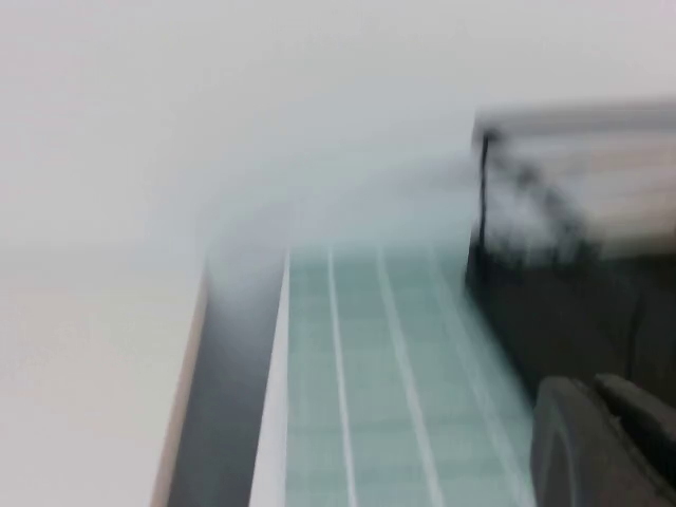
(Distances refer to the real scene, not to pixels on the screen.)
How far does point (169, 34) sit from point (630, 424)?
52.1 centimetres

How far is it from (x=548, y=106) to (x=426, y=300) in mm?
205

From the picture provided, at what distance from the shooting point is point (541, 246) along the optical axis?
608 mm

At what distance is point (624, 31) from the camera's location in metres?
0.55

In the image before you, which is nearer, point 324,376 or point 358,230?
point 324,376

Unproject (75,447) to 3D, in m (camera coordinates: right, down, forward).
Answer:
(-0.174, 0.124, 0.427)

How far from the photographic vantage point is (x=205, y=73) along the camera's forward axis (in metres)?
0.55

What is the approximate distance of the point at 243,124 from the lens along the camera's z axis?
573 millimetres

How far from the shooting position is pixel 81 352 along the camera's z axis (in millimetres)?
524

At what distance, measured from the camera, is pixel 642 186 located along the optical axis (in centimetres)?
61.3

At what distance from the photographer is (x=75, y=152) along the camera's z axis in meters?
0.58

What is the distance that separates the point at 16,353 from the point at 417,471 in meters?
0.34

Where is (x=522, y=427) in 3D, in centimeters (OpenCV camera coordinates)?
(11.8, 10.9, 42.0)

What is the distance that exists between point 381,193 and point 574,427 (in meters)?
0.52

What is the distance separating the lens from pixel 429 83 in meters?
0.56

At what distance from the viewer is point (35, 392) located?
1.575 ft

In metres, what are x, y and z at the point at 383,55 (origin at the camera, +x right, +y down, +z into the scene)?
(0.037, -0.174, 0.550)

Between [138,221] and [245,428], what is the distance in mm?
254

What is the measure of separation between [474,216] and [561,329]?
16.1 cm

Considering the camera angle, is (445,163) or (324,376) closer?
(324,376)
